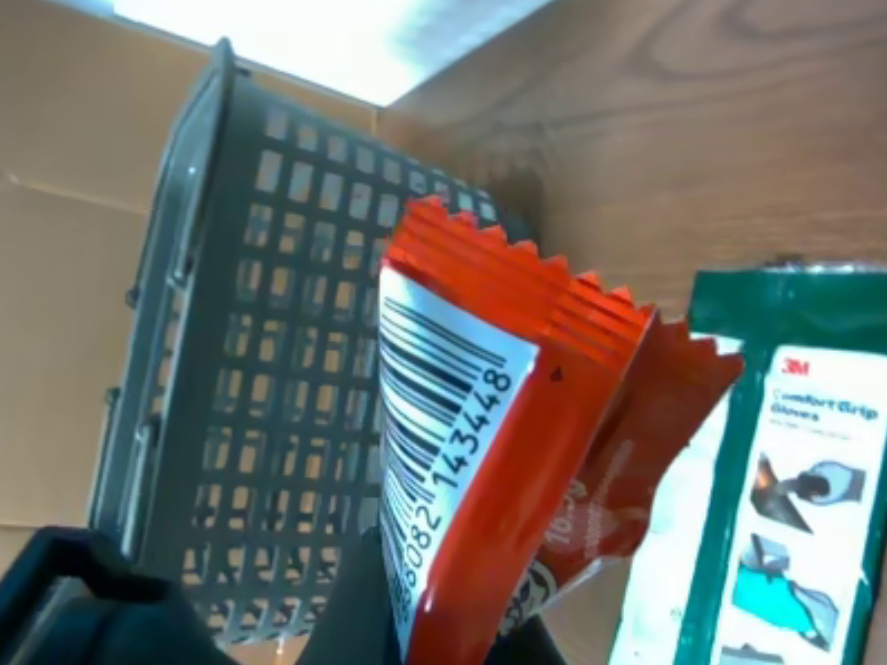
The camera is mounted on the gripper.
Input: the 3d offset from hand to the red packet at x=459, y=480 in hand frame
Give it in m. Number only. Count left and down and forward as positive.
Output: -0.004, -0.028, -0.015
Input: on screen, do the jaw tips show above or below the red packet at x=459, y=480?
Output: below
